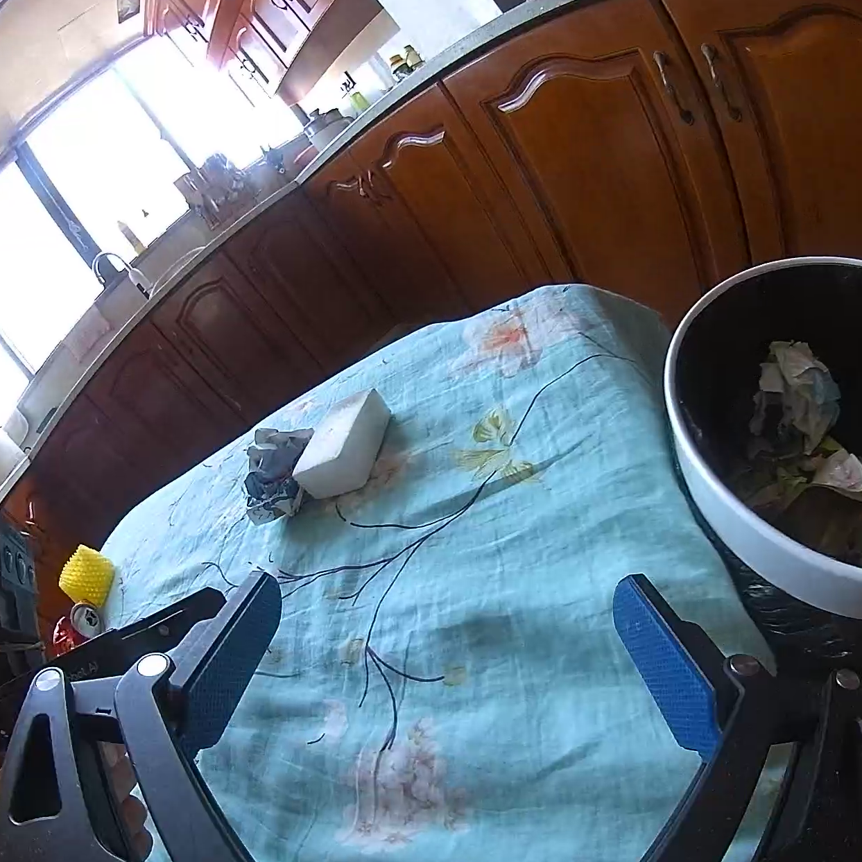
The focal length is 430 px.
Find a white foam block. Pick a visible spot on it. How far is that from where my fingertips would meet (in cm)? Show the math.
Where the fingertips would meet: at (446, 572), depth ≈ 12.9 cm
White foam block: at (336, 462), depth ≈ 24.8 cm
Ahead = object depth - fingertip depth = 24.8 - 12.9 = 11.9 cm
Right of the fingertips ≈ -6.4 cm
Down from the fingertips ≈ -3.2 cm
Total distance = sqrt(ahead^2 + right^2 + down^2) = sqrt(11.9^2 + (-6.4)^2 + (-3.2)^2) = 13.9 cm
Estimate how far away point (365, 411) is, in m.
0.278
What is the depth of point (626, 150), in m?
0.454
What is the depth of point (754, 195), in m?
0.363
